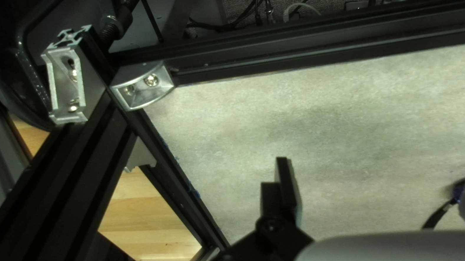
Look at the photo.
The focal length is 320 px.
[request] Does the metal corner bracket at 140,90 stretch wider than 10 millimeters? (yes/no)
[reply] yes
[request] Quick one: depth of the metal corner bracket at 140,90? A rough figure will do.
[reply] 195 millimeters
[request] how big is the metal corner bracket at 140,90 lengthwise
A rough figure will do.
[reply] 35 millimeters
